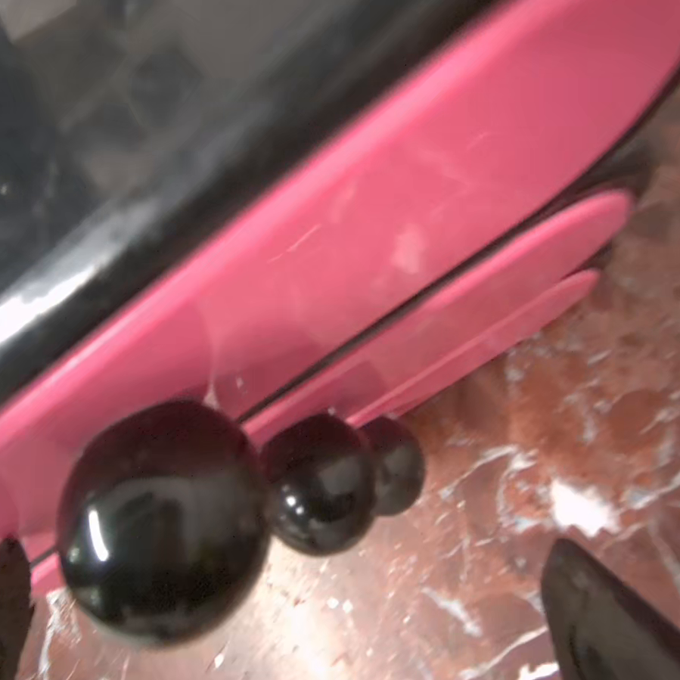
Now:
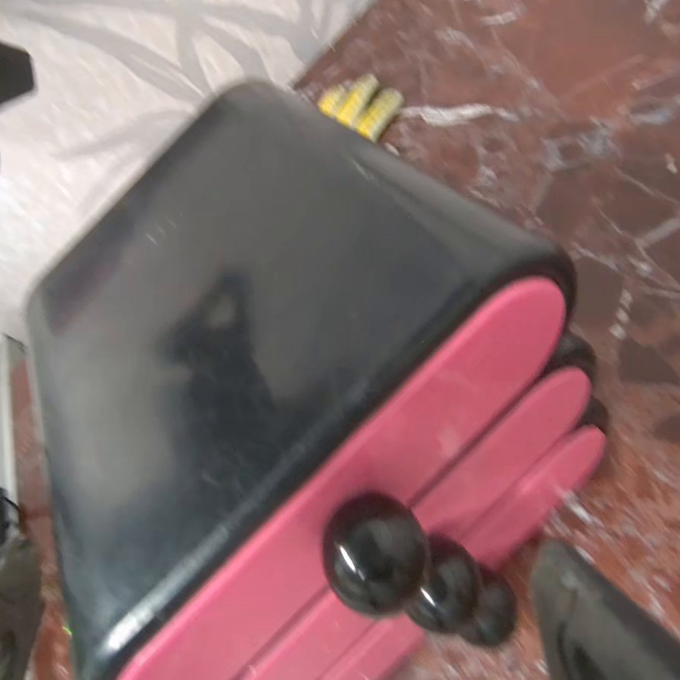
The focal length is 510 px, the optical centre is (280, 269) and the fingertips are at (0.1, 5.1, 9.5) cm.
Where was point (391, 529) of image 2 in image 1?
[203, 491]
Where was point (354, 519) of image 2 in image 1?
[123, 472]
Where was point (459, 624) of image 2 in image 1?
[347, 539]
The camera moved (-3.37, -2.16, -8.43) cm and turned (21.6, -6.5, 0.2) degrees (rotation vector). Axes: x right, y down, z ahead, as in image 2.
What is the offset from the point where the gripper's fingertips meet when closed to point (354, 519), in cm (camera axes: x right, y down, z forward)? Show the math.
Match in image 1: (123, 472)
Lens distortion: small
Corrected for the turn = (123, 472) rotated by (-21.6, 6.5, -0.2) degrees = (153, 737)
Parallax in y = 737 − 519 = 218 px
Pixels from centre = 737 − 269 = 468 px
Depth = (focal length × move down − pixels from centre × move ahead) / parallax = (510 × (-2.16) − 468 × (-8.43)) / 218 = (-1101.6 − (-3945.24)) / 218 = 2843.64 / 218 = 13.0 cm
Right of the camera ≈ 1.9 cm
Down from the camera ≈ 6.0 cm
From the fingertips = (right, down, depth) − fingertips = (1.9, 6.0, 13.0) − (0.1, 5.1, 9.5) = (1.8, 0.9, 3.5) cm
Between the fingers? no
